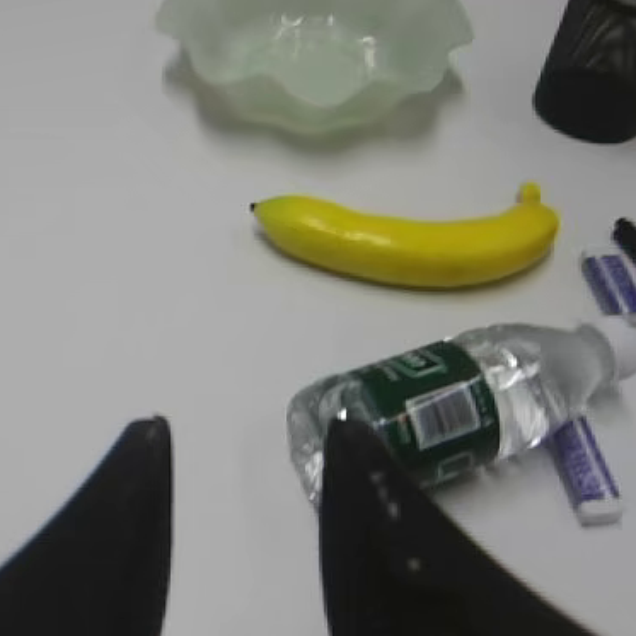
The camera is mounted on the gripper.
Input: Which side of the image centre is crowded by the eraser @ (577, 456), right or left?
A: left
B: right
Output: B: right
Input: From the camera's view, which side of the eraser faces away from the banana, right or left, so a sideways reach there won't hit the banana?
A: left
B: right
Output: B: right
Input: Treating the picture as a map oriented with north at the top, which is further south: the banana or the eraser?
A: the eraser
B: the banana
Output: A: the eraser
